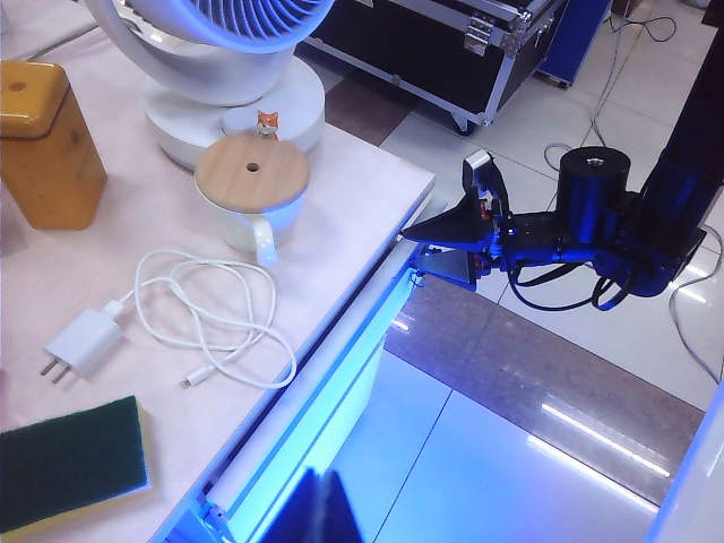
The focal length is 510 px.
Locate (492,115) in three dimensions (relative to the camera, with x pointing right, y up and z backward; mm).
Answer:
(417, 541, -1774)

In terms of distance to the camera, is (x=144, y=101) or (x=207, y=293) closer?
(x=207, y=293)

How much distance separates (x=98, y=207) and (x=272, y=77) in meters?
0.237

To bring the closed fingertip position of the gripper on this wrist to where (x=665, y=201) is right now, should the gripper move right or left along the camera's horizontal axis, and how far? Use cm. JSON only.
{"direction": "right", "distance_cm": 25.1}

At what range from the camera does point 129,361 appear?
1.451 ft

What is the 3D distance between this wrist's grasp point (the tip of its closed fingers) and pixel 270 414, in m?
0.368

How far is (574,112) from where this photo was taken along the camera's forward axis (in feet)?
6.834

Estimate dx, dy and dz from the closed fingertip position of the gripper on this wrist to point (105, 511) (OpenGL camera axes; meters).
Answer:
(-0.183, -0.135, -0.278)

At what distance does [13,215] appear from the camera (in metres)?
0.520

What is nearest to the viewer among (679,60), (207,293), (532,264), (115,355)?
(115,355)

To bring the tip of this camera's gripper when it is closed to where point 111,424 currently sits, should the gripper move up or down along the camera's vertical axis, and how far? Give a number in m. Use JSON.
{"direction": "down", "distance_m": 0.074}

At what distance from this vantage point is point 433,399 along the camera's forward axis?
1249mm

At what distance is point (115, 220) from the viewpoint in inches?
20.94

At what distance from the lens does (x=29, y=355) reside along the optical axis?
17.14 inches

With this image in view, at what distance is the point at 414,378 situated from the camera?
127.6 cm

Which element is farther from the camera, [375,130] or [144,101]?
[375,130]

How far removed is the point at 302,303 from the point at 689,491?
14.71 inches

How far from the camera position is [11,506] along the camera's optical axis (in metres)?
0.341

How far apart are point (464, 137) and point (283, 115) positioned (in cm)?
143.5

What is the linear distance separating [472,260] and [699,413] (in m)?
1.088

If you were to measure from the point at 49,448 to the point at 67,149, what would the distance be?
26.0 centimetres

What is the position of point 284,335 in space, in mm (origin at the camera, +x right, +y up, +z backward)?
(-81, -58, -475)

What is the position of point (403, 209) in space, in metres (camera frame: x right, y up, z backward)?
(0.036, 0.072, -0.588)

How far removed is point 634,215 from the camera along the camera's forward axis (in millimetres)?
464

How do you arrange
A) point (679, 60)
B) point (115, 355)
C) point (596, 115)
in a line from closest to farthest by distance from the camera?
1. point (115, 355)
2. point (596, 115)
3. point (679, 60)

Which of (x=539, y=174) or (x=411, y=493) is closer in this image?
(x=411, y=493)

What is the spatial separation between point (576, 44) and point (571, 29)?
0.213ft
